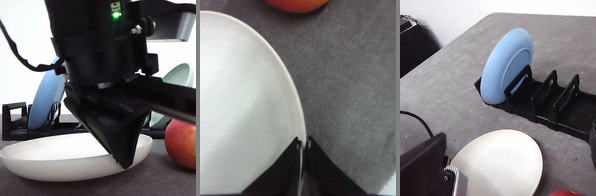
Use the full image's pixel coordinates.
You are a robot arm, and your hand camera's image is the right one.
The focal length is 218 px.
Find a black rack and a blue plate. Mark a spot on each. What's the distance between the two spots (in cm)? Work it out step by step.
Black rack: pixel (562, 104), depth ≈ 47.6 cm
Blue plate: pixel (504, 65), depth ≈ 46.6 cm
Difference in the image plane ≈ 15.1 cm
Depth difference = 47.6 - 46.6 = 1.0 cm
Straight-line distance = sqrt(difference in the image plane^2 + depth difference^2) = sqrt(15.1^2 + 1.0^2) = 15.1 cm
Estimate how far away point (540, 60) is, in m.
0.695
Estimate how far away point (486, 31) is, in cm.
98.0
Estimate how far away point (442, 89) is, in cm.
74.1
